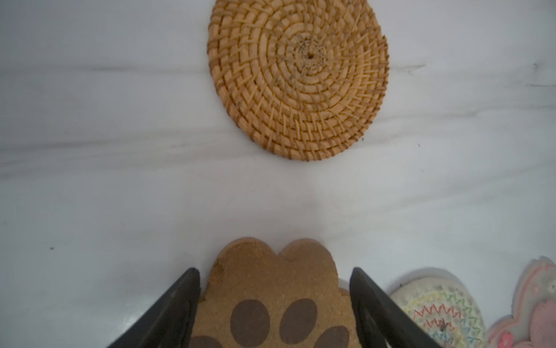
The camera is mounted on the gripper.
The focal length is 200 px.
Input: How far are the fingers' ends from the paw coaster at [272, 298], in mm? Answer in JSON.
Output: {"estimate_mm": 17}
